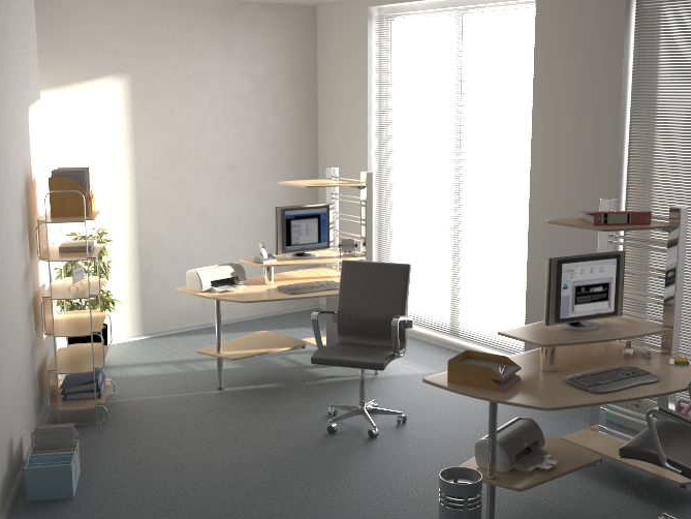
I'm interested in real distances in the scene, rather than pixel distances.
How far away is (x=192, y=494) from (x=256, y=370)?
2277mm

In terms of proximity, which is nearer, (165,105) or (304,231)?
(304,231)

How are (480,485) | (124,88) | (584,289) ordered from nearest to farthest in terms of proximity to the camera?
(480,485), (584,289), (124,88)

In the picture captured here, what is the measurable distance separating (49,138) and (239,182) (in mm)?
1833

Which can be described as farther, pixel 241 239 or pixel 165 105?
pixel 241 239

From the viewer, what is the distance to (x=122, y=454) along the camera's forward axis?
5644 mm

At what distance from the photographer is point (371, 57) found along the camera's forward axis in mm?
8382

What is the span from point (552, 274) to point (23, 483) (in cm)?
320

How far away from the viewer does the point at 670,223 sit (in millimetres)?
4993

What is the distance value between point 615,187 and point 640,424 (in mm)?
1621

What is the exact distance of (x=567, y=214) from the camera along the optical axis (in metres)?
6.69

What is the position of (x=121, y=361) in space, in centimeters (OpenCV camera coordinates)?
(-185, 84, 758)

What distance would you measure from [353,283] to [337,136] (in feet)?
9.71

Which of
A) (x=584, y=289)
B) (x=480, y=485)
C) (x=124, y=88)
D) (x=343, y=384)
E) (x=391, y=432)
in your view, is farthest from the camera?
(x=124, y=88)

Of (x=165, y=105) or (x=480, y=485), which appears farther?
(x=165, y=105)

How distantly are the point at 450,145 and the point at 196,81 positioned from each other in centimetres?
235

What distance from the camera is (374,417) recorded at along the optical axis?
6253 millimetres

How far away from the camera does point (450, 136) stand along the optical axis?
25.2 feet

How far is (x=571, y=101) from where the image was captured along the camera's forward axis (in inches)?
258

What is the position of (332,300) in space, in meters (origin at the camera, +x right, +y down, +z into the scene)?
(-0.11, 0.33, 7.33)

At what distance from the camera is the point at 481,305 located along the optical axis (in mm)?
7625

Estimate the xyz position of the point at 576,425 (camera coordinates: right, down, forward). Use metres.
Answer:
(1.54, 1.10, 6.07)

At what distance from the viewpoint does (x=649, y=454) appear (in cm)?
422
